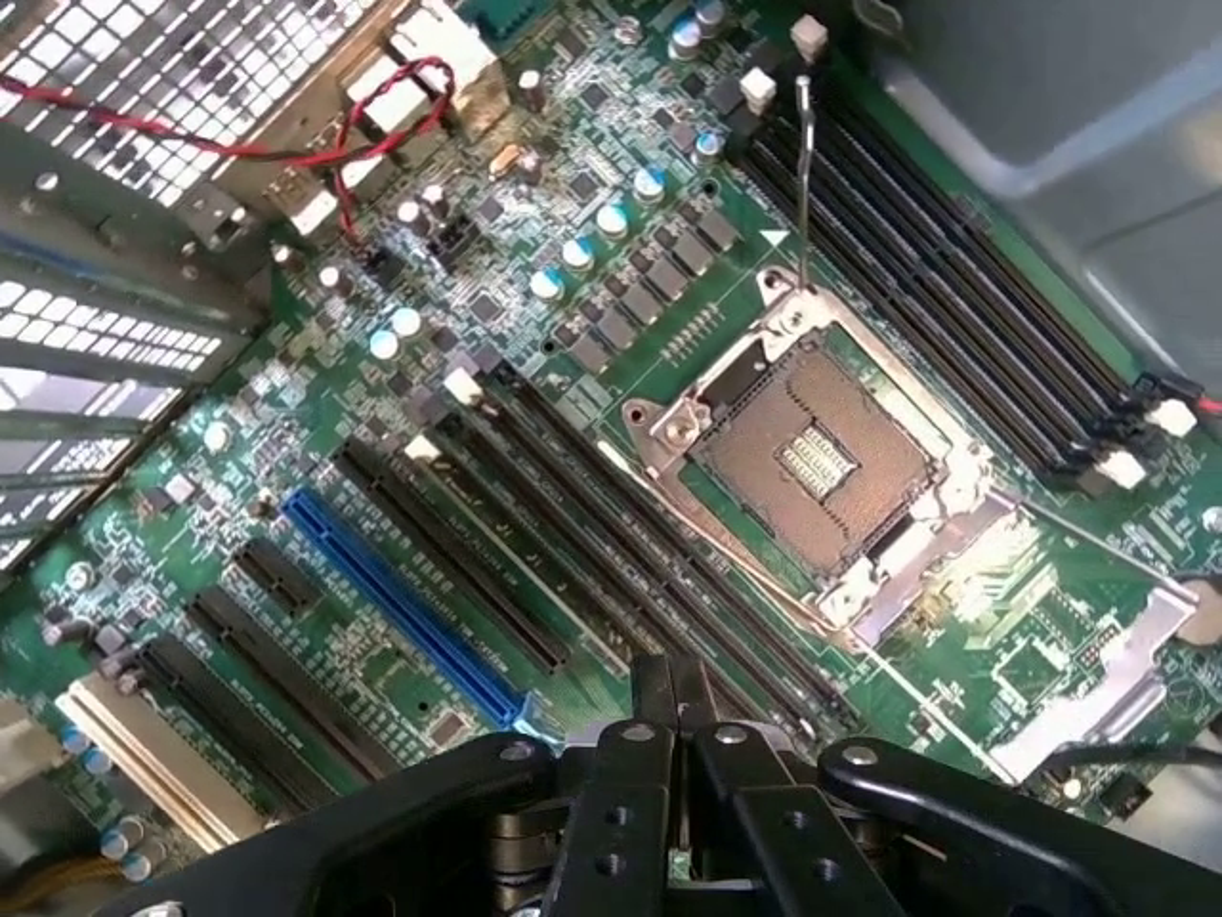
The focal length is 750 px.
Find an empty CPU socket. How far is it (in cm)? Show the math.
Location: (816, 455)
Edge pixels: (746, 390), (887, 530)
Size in the image = √((887 - 746)² + (530 - 390)²) = 199 px
True size ≈ 5.9 cm
Depth = focal length × true size / size in the image = 750 × 5.9 / 199 = 22.2 cm
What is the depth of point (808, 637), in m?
0.224
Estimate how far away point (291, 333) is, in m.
0.223
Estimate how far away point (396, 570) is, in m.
0.224
